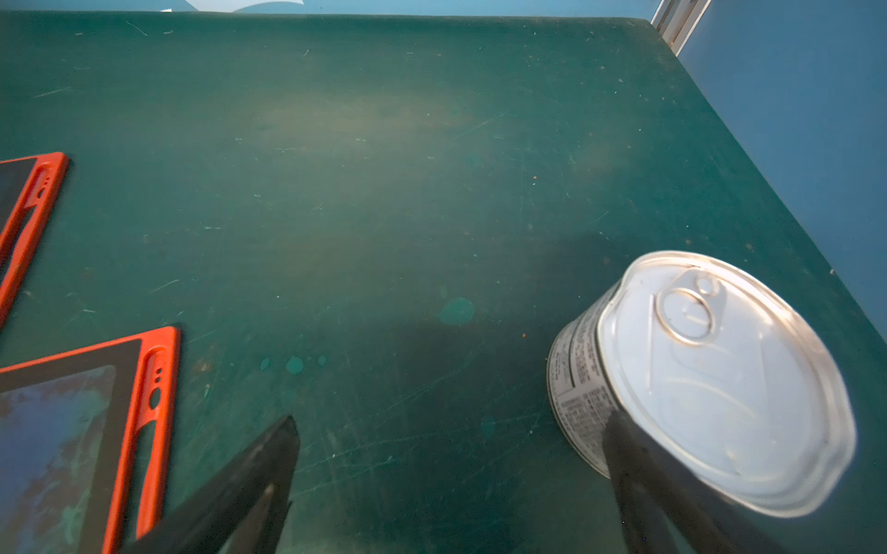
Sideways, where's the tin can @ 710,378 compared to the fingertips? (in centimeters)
Right: 8.8 cm.
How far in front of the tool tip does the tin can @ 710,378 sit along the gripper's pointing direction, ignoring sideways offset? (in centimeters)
~1.4 cm.
